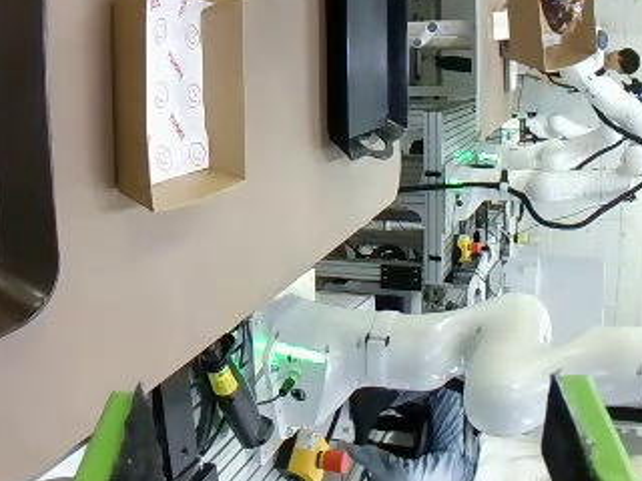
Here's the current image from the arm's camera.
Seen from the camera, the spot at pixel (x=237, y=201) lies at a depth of 60.8cm.
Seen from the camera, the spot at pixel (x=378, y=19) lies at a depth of 94.0cm.
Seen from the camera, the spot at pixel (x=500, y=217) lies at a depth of 310.6cm.
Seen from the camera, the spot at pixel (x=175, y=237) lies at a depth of 51.8cm.
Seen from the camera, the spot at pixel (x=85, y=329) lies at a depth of 42.2cm.
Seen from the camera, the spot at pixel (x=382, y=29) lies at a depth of 97.1cm.
